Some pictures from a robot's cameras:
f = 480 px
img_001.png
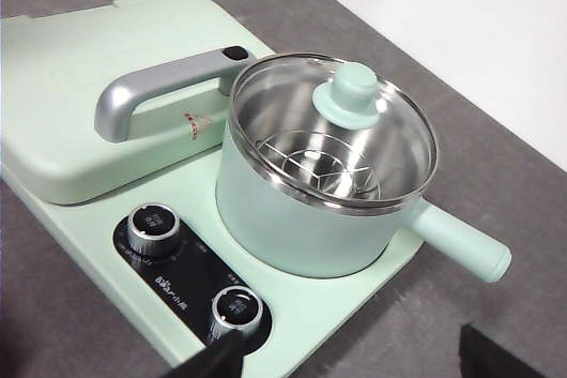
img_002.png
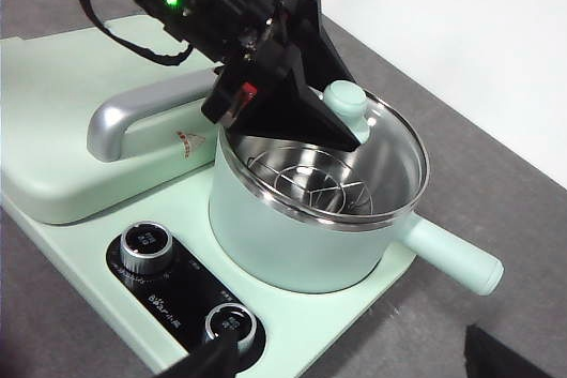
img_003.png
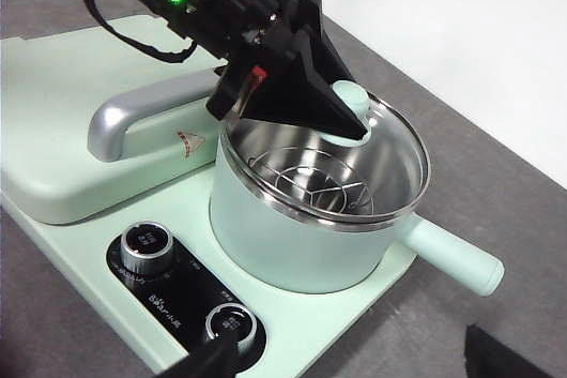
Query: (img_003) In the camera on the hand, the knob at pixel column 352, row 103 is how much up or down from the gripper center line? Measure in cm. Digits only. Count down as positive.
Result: -3.3
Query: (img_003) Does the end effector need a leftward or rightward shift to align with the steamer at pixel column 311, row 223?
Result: left
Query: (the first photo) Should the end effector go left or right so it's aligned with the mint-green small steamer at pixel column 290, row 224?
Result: left
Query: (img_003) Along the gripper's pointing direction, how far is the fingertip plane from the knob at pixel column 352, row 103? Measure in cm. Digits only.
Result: 22.2
